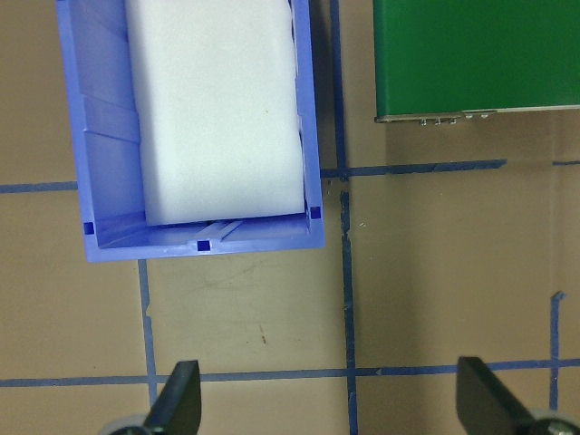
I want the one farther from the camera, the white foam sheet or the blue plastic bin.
white foam sheet
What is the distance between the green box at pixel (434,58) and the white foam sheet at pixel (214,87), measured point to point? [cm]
21.9
